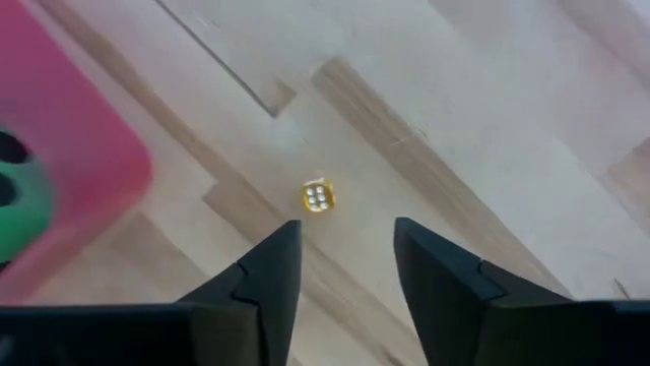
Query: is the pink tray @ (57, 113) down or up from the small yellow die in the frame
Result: up
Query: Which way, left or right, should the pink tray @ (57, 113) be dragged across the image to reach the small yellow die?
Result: right
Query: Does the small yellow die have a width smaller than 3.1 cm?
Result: yep
